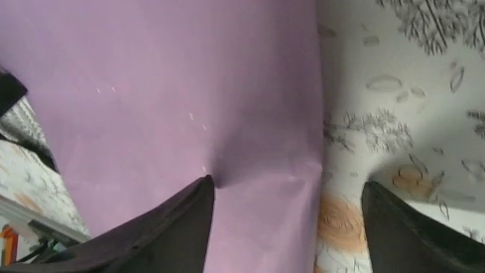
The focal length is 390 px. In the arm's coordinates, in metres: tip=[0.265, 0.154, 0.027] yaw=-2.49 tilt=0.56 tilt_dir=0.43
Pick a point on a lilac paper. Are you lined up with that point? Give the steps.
Lilac paper: at (154, 25)
Going straight down, the gripper lands at: (290, 184)
Offset right in the image ≈ -0.061 m
Offset up in the image ≈ 0.048 m
Image right, in the arm's axes = (cos(yaw), sin(yaw)) = (cos(-2.49), sin(-2.49)) = (-0.795, -0.606)
Image up, in the arm's axes = (-sin(yaw), cos(yaw)) = (0.606, -0.795)
Move = offset right · image right + offset up · image up = -0.061 · (-0.795, -0.606) + 0.048 · (0.606, -0.795) = (0.078, -0.001) m
Goal = tip + move = (0.265, 0.154) + (0.078, -0.001) = (0.343, 0.153) m
Distance to move = √(0.078² + (-0.001)²) = 0.078 m
Lined up (within 0.02 m)? 0.078 ≥ 0.02, so no
